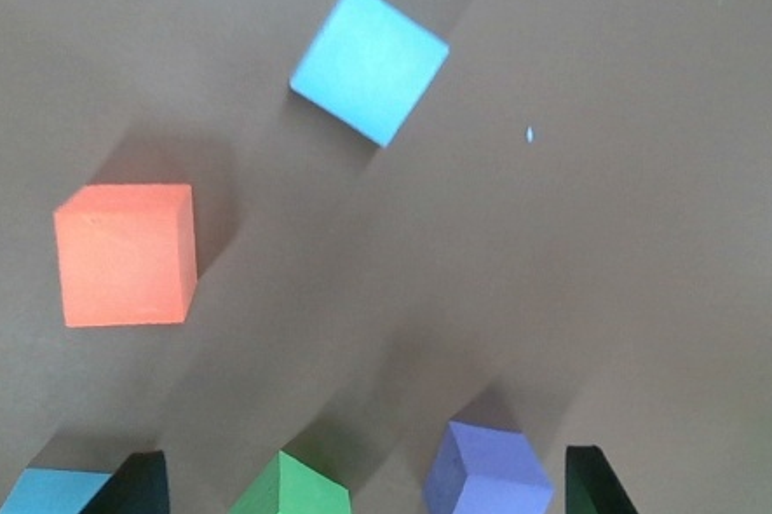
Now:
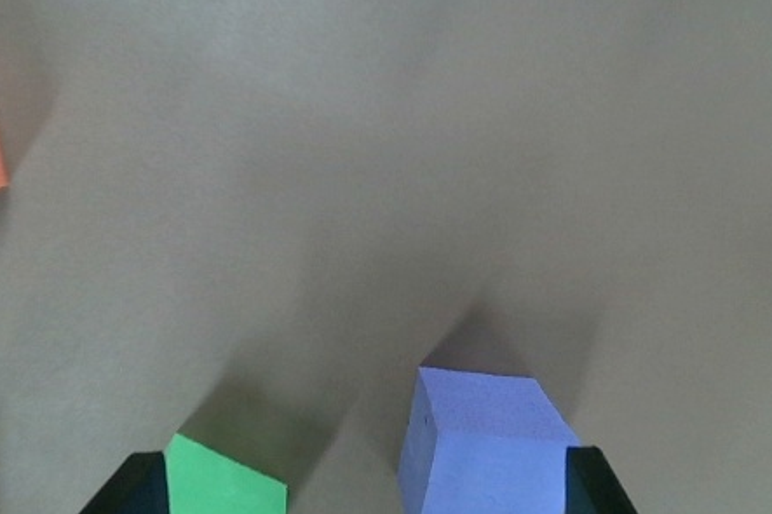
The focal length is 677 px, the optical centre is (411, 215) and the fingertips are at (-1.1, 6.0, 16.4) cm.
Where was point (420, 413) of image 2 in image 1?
[450, 454]
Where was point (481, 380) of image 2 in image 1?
[490, 433]
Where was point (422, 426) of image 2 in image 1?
[452, 463]
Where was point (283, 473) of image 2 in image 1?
[346, 482]
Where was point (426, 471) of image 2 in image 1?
[454, 494]
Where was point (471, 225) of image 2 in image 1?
[497, 332]
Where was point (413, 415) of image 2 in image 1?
[442, 453]
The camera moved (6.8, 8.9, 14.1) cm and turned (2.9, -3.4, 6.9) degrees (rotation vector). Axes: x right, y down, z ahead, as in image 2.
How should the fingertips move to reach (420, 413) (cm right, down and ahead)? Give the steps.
Same point in image 1: (450, 454)
Lens distortion: small
Corrected for the turn = (450, 454) rotated by (-2.9, 3.4, -6.9) degrees = (523, 486)
Disparity in x = 523 - 420 = 103 px
Pixels from centre = 523 - 411 = 112 px
Depth = (focal length * move right - pixels from centre * move ahead) / disparity = (677 * 6.8 - 112 * 14.1) / 103 = (4603.6 - 1579.2) / 103 = 3024.4 / 103 = 29.4 cm
Right of the camera = (x - centre x) * depth / focal length = (420 - 411) * 29.4 / 677 = 0.4 cm
Down from the camera = (y - centre y) * depth / focal length = (413 - 215) * 29.4 / 677 = 8.6 cm
Offset = (right, down, depth) - fingertips = (0.4, 8.6, 29.4) - (-1.1, 6.0, 16.4) = (1.5, 2.6, 13.0) cm
Would the fingertips close on that exact spot? no
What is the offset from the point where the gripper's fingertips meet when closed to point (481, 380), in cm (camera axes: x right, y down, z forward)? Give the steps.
Same point in image 1: (490, 433)
Lens distortion: small
Corrected for the turn = (490, 433) rotated by (-2.9, 3.4, -6.9) degrees = (561, 460)
Disparity in x = 561 - 481 = 80 px
Pixels from centre = 561 - 411 = 150 px
Depth = (focal length * move right - pixels from centre * move ahead) / disparity = (677 * 6.8 - 150 * 14.1) / 80 = (4603.6 - 2115) / 80 = 2488.6 / 80 = 31.1 cm
Right of the camera = (x - centre x) * depth / focal length = (481 - 411) * 31.1 / 677 = 3.2 cm
Down from the camera = (y - centre y) * depth / focal length = (380 - 215) * 31.1 / 677 = 7.6 cm
Offset = (right, down, depth) - fingertips = (3.2, 7.6, 31.1) - (-1.1, 6.0, 16.4) = (4.3, 1.6, 14.7) cm
Would the fingertips close on that exact spot? no
